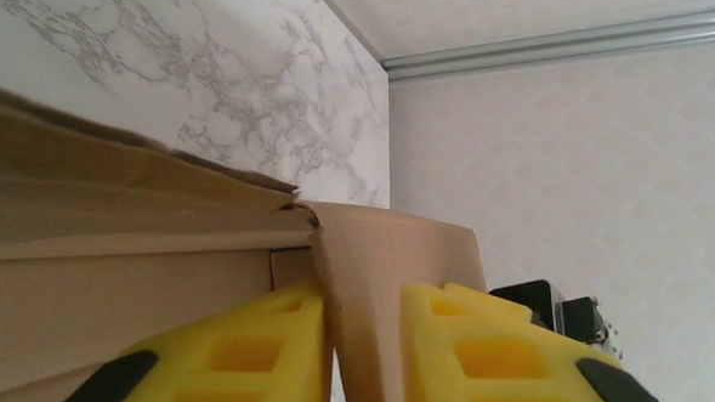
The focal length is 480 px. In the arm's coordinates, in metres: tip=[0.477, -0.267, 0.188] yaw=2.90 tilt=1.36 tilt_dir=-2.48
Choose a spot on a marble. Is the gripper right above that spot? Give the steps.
Marble: at (141, 9)
Spot straight below the gripper: (350, 306)
Error right in the picture ≈ 0.074 m (measured in the arm's xy plane; from this camera angle, the point appears left of the landing spot)
Error up in the picture ≈ 0.169 m
Picture right, in the arm's axes = (cos(yaw), sin(yaw)) = (cos(2.90), sin(2.90)) = (-0.971, 0.239)
Picture up, in the arm's axes = (-sin(yaw), cos(yaw)) = (-0.239, -0.971)
Move = error right · picture right + error up · picture up = 0.074 · (-0.971, 0.239) + 0.169 · (-0.239, -0.971) = (-0.112, -0.146) m
Goal = tip + move = (0.477, -0.267) + (-0.112, -0.146) = (0.365, -0.413) m
Length of the move = √((-0.112)² + (-0.146)²) = 0.184 m
Lined up (within 0.02 m)? 0.184 ≥ 0.02, so no
